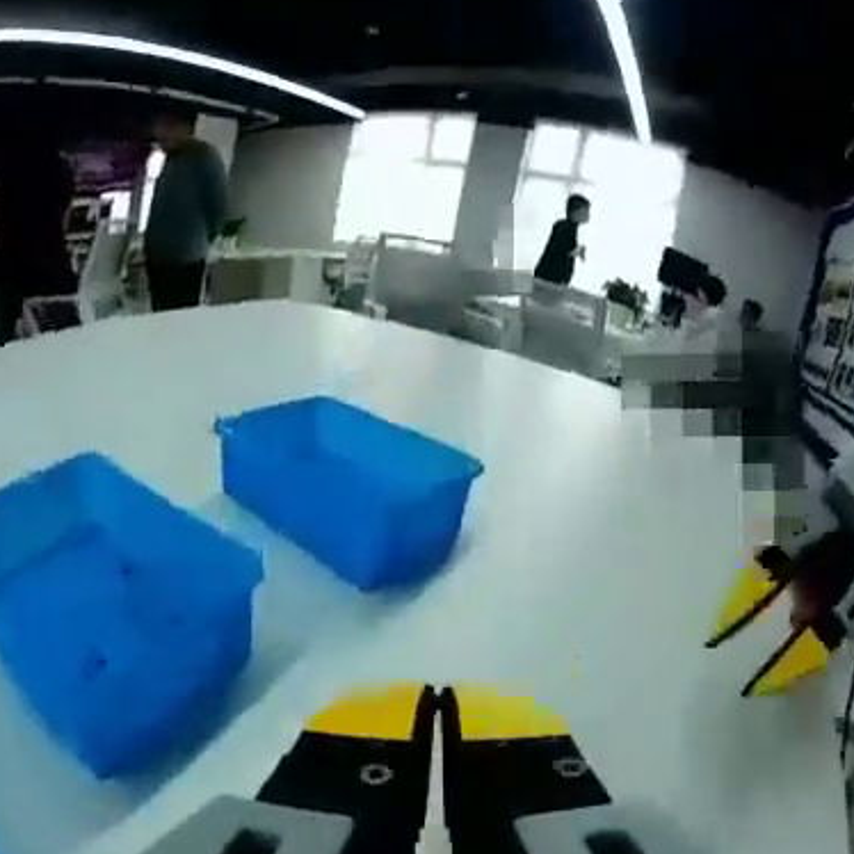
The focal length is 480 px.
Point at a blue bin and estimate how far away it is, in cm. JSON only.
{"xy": [371, 512], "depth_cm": 26.2}
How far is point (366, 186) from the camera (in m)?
4.486
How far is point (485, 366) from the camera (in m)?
0.861
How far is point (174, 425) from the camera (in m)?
0.428
